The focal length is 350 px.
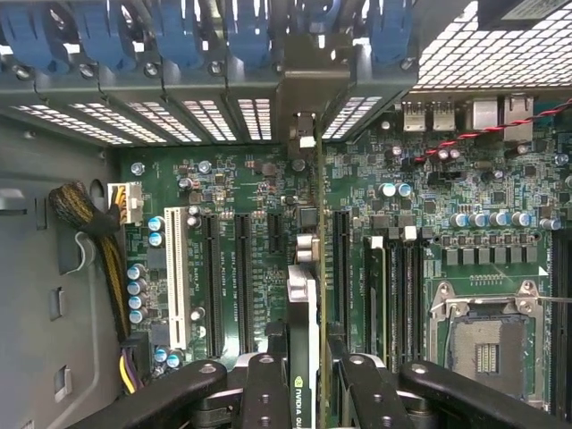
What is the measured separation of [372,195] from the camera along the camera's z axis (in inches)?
8.82

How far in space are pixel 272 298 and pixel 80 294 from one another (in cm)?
10.8

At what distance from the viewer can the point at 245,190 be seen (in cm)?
22.2

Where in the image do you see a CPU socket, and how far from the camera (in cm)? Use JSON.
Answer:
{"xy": [487, 340], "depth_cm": 22.8}

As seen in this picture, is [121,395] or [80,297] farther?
[121,395]

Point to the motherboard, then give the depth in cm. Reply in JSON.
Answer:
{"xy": [242, 206], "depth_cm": 22.2}

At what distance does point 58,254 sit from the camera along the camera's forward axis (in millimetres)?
165

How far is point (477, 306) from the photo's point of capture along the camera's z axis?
227 mm

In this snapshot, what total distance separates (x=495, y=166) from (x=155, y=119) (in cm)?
20.6

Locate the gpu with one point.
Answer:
[303,296]

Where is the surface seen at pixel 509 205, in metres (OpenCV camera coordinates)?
(0.146, -0.009, 0.226)

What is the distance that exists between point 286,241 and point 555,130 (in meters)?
0.188

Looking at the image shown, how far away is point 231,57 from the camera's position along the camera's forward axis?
11.0 cm

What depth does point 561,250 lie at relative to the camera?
0.736 ft

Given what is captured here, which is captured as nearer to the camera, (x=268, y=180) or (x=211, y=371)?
(x=211, y=371)

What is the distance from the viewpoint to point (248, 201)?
22.2cm

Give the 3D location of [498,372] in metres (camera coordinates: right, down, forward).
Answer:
(0.140, 0.101, 0.229)

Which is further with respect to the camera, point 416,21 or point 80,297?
point 80,297

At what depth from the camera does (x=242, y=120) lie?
0.159 m

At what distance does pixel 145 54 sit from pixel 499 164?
0.216 m
